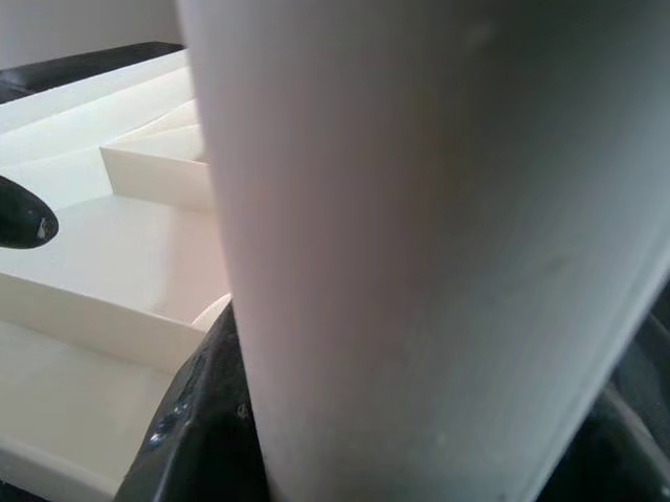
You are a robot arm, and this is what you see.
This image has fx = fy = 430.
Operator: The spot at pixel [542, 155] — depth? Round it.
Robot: 2 inches
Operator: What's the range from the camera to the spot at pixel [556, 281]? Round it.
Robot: 2 inches
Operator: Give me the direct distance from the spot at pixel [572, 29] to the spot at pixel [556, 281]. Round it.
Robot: 1 inch
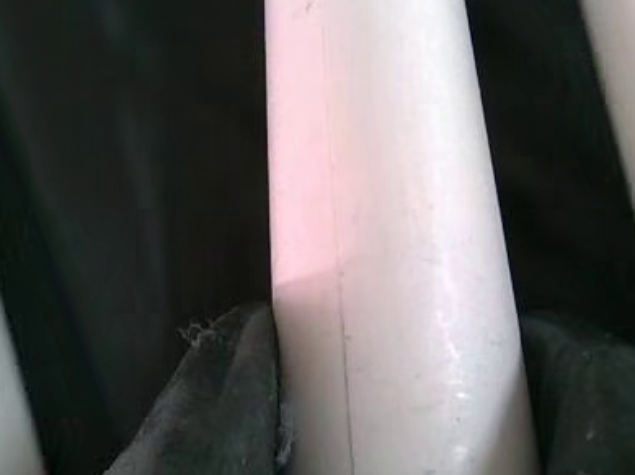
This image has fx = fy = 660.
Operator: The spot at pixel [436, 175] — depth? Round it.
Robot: 3 inches
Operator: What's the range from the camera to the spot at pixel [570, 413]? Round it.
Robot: 3 inches
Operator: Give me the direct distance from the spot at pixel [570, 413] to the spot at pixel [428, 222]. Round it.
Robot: 1 inch
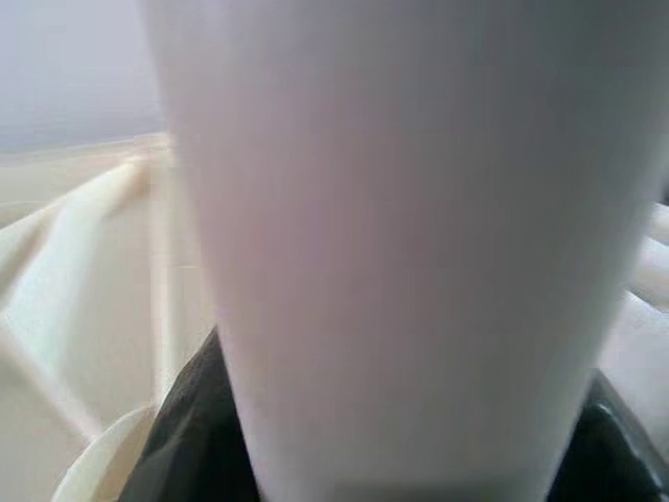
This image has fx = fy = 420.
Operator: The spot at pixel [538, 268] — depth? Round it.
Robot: 2 inches
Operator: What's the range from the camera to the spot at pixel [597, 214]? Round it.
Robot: 2 inches
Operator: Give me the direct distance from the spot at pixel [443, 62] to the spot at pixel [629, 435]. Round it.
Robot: 2 inches
